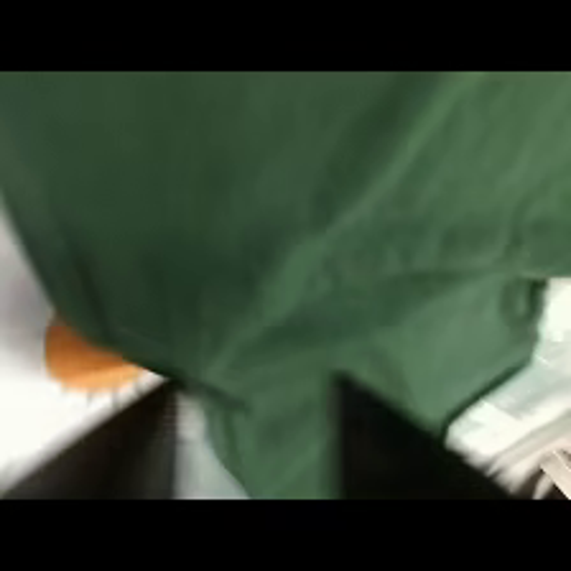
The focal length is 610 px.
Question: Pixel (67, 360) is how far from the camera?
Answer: About 14.6 cm.

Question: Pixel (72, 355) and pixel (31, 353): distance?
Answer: About 0.9 cm.

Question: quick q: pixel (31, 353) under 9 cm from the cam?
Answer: Nope.

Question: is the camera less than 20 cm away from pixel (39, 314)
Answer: Yep.

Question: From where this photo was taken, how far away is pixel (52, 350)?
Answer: About 14.5 cm.

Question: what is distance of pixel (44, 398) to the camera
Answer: About 15.4 cm.

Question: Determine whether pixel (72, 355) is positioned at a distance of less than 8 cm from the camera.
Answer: Nope.

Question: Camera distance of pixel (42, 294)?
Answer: About 13.7 cm.

